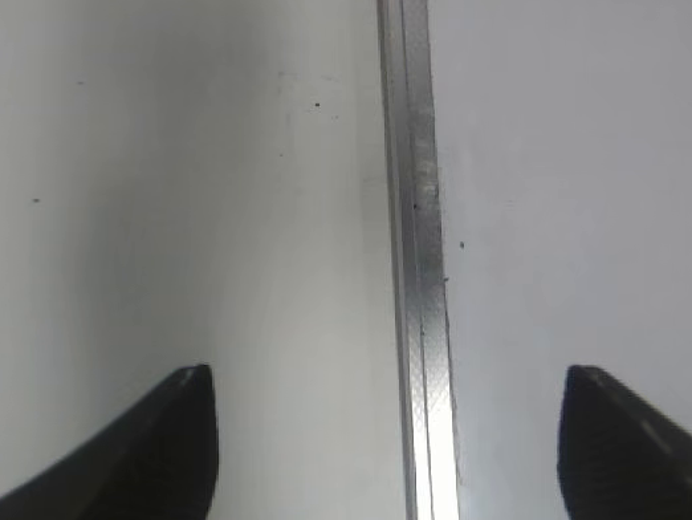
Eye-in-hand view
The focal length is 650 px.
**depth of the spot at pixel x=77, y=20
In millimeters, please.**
264mm

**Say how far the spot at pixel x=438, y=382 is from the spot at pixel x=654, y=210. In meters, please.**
0.113m

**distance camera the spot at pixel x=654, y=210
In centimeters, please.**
26.5cm

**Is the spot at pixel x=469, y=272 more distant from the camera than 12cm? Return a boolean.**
true

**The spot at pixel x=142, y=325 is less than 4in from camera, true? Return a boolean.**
false

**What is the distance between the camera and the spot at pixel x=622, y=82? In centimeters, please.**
26.6cm

